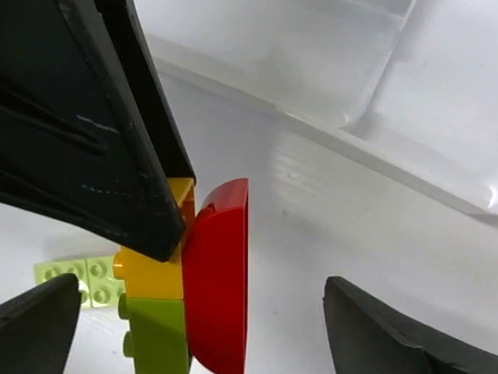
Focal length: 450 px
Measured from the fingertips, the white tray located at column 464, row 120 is 19.3 cm away.
